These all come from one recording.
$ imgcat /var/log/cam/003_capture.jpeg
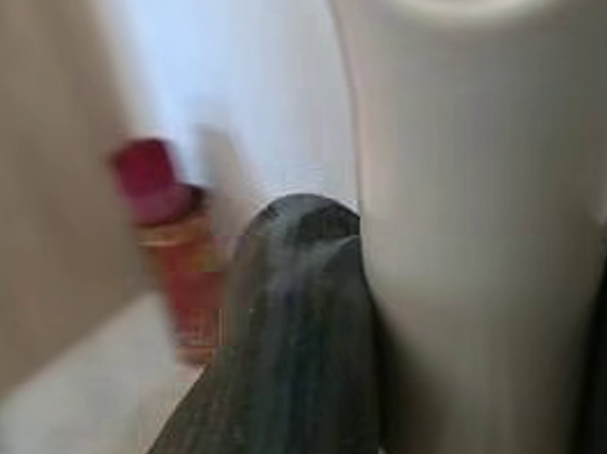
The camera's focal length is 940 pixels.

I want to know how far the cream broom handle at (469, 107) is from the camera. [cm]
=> About 6.4 cm.
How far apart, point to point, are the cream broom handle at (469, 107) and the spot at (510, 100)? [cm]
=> About 0.3 cm.
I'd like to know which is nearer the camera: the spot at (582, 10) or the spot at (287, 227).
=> The spot at (582, 10).
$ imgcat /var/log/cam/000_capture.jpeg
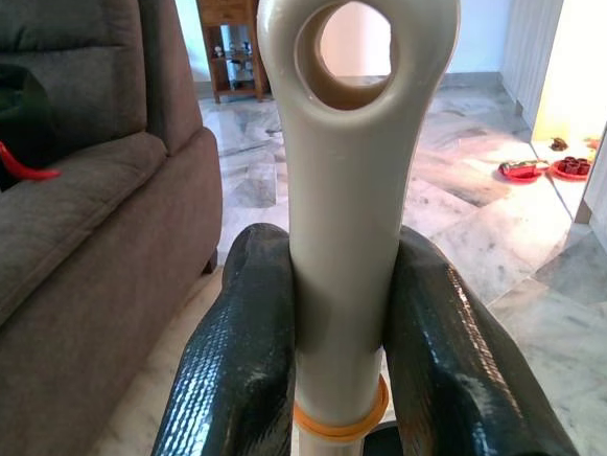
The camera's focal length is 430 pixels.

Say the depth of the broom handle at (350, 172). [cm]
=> About 6.5 cm.
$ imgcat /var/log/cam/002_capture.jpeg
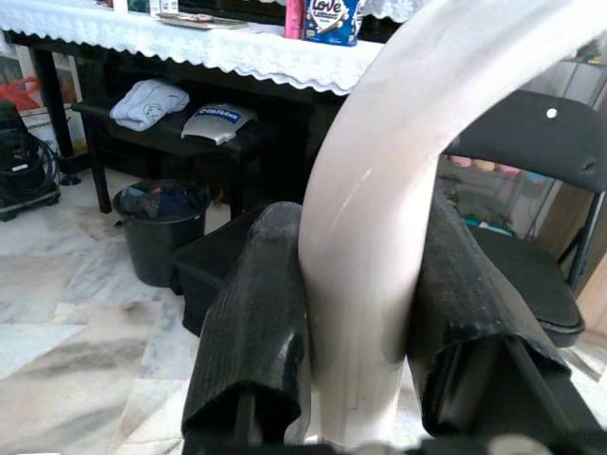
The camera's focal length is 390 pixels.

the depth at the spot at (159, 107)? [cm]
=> About 119.4 cm.
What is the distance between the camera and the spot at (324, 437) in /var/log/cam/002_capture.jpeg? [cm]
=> About 8.1 cm.
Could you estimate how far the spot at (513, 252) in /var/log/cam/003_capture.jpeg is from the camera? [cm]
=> About 7.0 cm.
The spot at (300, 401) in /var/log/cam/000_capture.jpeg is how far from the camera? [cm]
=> About 10.1 cm.
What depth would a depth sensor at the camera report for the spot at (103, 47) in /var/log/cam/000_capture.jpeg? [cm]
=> About 83.3 cm.
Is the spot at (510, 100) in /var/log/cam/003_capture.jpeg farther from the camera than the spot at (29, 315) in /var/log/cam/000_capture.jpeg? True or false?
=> False.
